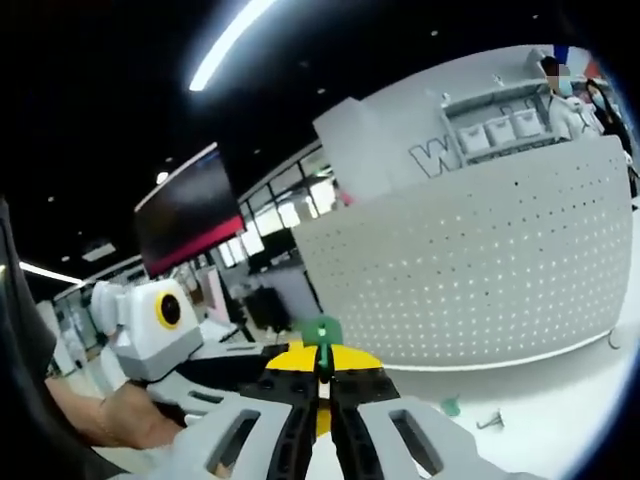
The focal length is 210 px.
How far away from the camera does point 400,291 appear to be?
1.134ft

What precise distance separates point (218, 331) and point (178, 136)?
2.435 metres

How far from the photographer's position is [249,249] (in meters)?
5.251

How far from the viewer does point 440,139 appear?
207.2 centimetres

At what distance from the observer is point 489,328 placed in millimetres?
260

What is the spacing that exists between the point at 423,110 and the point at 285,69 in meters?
1.718

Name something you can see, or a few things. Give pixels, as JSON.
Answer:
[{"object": "metal clip", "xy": [490, 422]}]

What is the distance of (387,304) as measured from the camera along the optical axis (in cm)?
37.0

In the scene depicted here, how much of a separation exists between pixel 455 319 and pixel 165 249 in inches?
37.55

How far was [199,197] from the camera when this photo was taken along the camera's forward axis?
2.079 feet

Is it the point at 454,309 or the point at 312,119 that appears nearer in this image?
the point at 454,309

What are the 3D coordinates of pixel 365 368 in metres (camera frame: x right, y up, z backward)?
(0.018, -0.052, -0.079)

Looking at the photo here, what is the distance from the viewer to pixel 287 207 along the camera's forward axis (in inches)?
175.24

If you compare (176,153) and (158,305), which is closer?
(158,305)

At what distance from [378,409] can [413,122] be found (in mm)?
2914

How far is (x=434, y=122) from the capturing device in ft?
6.658

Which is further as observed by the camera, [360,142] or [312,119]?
[312,119]

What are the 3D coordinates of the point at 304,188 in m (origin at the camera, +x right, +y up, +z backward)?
(-0.382, 1.161, -4.054)
